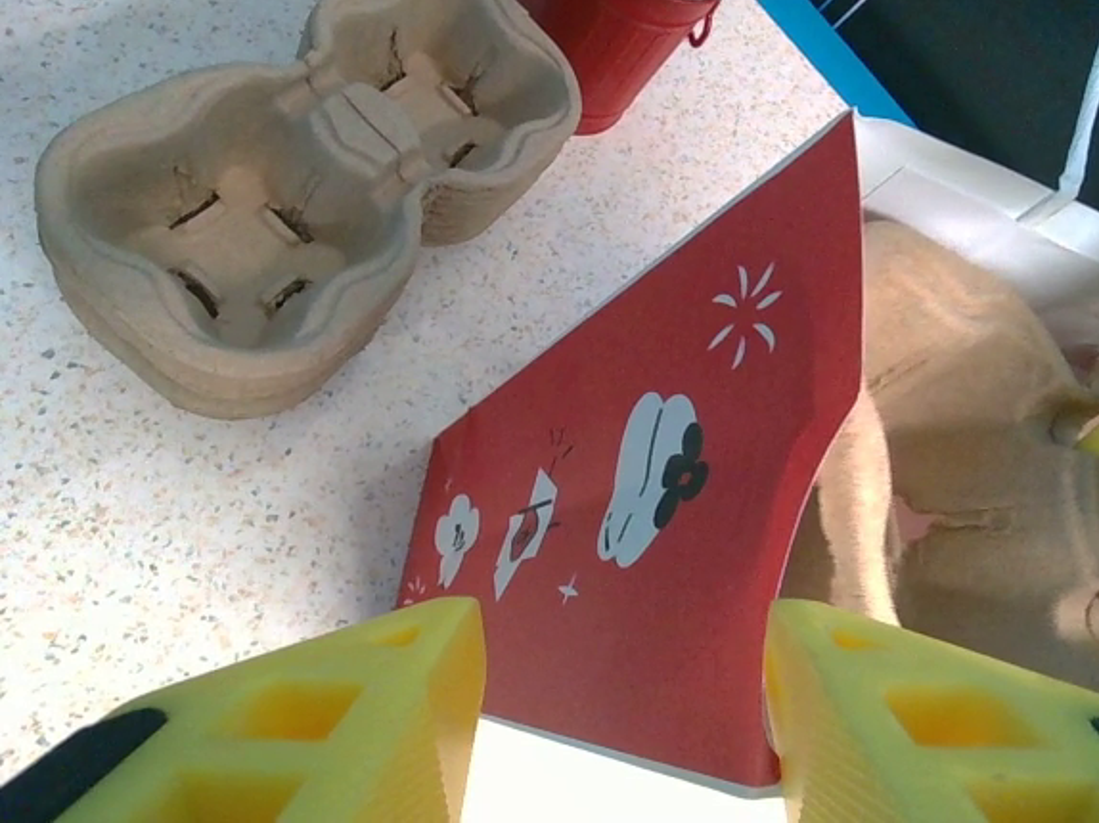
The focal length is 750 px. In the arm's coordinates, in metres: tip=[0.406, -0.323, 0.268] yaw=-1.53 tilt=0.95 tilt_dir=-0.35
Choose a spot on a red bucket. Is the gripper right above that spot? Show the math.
Red bucket: at (613, 20)
Spot straight below the gripper: (335, 649)
Gap right in the image ≈ 0.074 m
Gap up in the image ≈ 0.281 m
Image right, in the arm's axes = (cos(yaw), sin(yaw)) = (cos(-1.53), sin(-1.53)) = (0.041, -0.999)
Image up, in the arm's axes = (-sin(yaw), cos(yaw)) = (0.999, 0.041)
Move = gap right · image right + gap up · image up = 0.074 · (0.041, -0.999) + 0.281 · (0.999, 0.041) = (0.284, -0.062) m
Goal = tip + move = (0.406, -0.323) + (0.284, -0.062) = (0.690, -0.385) m
Length of the move = √(0.284² + (-0.062)²) = 0.291 m
Lined up (within 0.02 m)? 0.291 ≥ 0.02, so no
